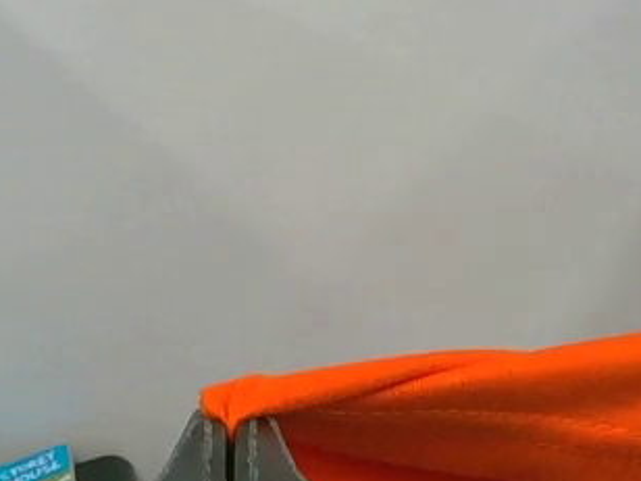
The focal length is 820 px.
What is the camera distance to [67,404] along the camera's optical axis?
36.52 inches

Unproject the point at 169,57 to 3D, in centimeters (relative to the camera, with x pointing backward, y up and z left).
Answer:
(-83.6, 18.5, 15.4)

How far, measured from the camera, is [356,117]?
0.891 meters

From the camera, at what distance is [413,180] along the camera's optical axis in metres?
0.923

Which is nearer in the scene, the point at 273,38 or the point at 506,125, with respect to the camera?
the point at 273,38

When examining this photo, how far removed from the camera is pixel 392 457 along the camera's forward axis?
15.6 cm

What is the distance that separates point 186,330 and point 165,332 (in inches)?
0.94

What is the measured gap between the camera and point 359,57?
87.3cm

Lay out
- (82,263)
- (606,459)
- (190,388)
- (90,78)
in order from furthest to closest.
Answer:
(190,388)
(82,263)
(90,78)
(606,459)

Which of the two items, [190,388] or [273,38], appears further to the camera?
[190,388]

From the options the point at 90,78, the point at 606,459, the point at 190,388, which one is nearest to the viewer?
the point at 606,459

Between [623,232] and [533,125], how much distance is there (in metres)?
0.176

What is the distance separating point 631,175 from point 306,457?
90.0 centimetres

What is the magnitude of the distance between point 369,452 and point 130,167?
747 millimetres

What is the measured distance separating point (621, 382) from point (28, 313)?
2.692 ft

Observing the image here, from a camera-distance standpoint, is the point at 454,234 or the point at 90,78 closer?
the point at 90,78

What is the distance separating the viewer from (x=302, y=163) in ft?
2.938

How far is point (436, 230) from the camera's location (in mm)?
947

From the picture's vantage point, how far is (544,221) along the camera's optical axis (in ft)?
3.173

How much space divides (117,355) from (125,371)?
0.023 m

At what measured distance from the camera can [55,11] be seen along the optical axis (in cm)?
80.2

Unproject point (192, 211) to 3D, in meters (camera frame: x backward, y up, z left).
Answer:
(-0.888, 0.031, 0.140)

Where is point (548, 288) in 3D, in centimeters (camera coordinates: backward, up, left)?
(-99.4, -5.8, -26.7)
